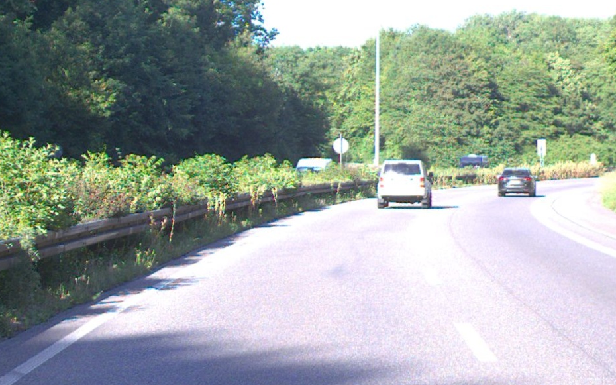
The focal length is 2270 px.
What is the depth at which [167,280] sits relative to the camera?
94.5 ft

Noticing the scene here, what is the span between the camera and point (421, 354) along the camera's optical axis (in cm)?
1830

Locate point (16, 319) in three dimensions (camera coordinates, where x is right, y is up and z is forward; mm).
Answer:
(-2555, -1106, 19977)

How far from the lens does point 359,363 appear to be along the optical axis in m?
17.6

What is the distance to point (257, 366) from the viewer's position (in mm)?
17255

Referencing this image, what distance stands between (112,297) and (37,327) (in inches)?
160

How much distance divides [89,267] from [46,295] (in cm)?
519

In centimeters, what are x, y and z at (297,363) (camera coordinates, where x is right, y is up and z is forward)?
(-8, -131, 1752)

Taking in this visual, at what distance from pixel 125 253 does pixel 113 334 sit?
12770mm

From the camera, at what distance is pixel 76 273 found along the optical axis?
92.0 feet

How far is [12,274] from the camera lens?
73.1ft

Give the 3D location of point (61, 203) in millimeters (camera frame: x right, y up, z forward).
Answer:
(-2703, -124, 24926)

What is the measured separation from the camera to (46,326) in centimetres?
2098

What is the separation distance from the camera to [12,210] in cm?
2117

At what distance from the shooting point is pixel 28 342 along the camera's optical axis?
63.4 ft
